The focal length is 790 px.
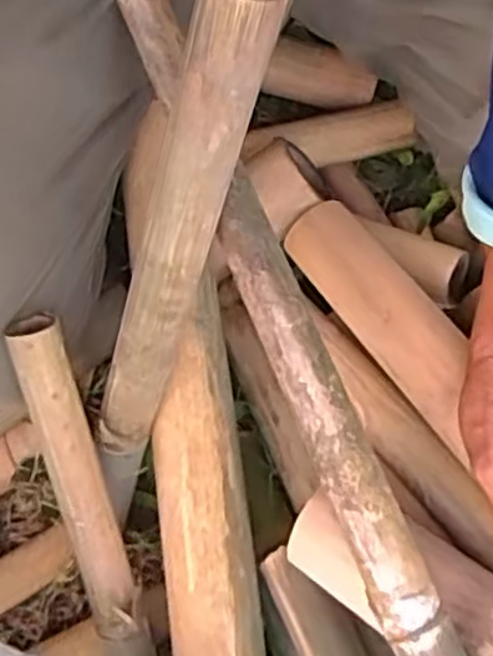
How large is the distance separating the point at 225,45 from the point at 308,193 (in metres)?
0.287

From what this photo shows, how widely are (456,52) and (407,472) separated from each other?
0.975ft

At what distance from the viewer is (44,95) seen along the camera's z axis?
0.493m

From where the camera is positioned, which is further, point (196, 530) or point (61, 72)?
point (196, 530)

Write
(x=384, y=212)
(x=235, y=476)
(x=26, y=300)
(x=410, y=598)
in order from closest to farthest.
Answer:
(x=410, y=598)
(x=26, y=300)
(x=235, y=476)
(x=384, y=212)

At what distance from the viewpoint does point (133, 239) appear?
1.997 ft

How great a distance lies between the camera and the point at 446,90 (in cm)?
58.8

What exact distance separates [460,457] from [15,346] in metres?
0.294

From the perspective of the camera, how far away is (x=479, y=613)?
474mm

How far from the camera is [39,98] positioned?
19.40 inches

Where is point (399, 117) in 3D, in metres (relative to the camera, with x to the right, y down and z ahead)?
(0.133, -0.185, 0.689)

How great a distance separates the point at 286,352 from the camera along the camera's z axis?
1.500 feet

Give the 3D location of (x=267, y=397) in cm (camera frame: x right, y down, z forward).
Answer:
(1.6, 5.5, 66.2)

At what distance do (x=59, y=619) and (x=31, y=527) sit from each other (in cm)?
7.7

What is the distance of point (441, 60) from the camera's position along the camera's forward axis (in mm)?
574

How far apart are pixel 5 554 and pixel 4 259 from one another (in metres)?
0.288

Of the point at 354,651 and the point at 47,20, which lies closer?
the point at 47,20

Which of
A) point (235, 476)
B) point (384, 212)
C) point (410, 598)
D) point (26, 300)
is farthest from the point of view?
point (384, 212)

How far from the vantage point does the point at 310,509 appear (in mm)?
521

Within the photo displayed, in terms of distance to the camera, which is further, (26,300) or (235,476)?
(235,476)

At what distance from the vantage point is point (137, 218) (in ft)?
1.963

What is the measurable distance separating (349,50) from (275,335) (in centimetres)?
27.5

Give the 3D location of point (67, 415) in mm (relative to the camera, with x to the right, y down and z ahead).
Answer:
(-118, 56, 527)
